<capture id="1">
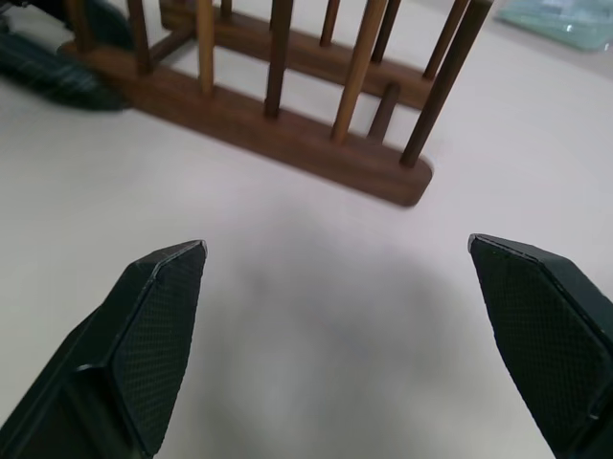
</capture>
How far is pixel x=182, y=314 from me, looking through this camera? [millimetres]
85 mm.
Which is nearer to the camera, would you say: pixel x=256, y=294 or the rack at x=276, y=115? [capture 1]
Pixel x=256, y=294.
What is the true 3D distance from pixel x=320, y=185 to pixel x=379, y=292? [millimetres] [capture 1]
66 mm.
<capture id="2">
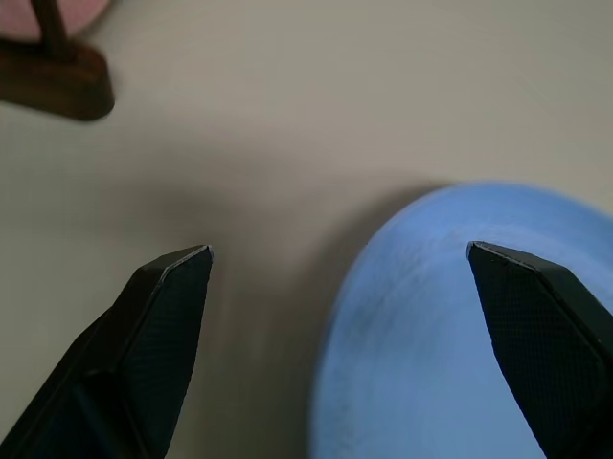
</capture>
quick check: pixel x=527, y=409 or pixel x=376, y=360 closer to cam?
Pixel x=527, y=409.
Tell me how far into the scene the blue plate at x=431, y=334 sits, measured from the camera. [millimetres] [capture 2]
134 mm.
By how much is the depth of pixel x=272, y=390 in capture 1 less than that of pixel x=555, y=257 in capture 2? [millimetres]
49 mm.
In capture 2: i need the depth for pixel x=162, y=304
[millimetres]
70 mm.
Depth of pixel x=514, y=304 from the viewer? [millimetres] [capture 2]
81 mm.
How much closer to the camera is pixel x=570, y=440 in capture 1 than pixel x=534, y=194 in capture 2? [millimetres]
108 mm.
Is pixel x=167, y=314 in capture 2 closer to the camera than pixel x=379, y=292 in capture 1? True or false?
True.
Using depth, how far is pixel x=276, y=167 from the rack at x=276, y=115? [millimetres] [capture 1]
26 mm.
